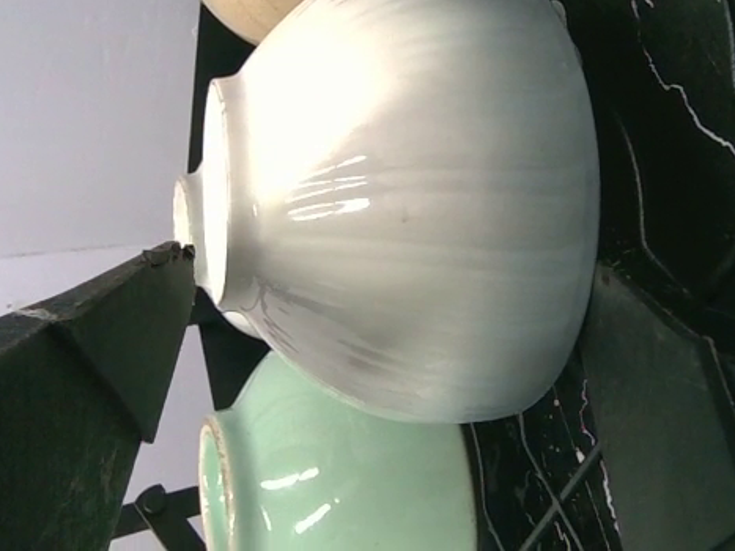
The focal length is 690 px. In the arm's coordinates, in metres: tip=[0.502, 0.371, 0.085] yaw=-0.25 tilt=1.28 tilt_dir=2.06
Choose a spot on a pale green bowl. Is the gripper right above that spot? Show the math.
Pale green bowl: at (331, 479)
Going straight down, the gripper lands at: (613, 237)
Offset right in the picture ≈ -0.037 m
Offset up in the picture ≈ -0.069 m
Picture right, in the arm's axes = (cos(yaw), sin(yaw)) = (cos(-0.25), sin(-0.25)) = (0.969, -0.247)
Picture up, in the arm's axes = (-sin(yaw), cos(yaw)) = (0.247, 0.969)
Move = offset right * picture right + offset up * picture up = -0.037 * (0.969, -0.247) + (-0.069) * (0.247, 0.969) = (-0.053, -0.058) m
New position = tip + move = (0.502, 0.371) + (-0.053, -0.058) = (0.449, 0.313) m
Length of the move = sqrt((-0.053)^2 + (-0.058)^2) = 0.079 m
Lined up (within 0.02 m)? 0.079 >= 0.02, so no
